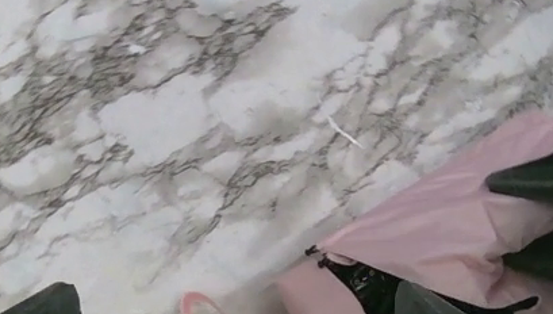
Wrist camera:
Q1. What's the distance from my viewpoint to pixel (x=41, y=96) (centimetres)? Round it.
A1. 31 cm, roughly.

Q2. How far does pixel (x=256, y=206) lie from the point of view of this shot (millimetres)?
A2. Estimated at 311 mm.

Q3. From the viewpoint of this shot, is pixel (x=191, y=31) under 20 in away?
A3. yes

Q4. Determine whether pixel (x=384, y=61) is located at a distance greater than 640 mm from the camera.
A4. no

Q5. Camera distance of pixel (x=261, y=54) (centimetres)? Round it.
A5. The camera is 33 cm from pixel (x=261, y=54).

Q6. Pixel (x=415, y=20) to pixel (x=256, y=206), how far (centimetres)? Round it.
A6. Around 15 cm.

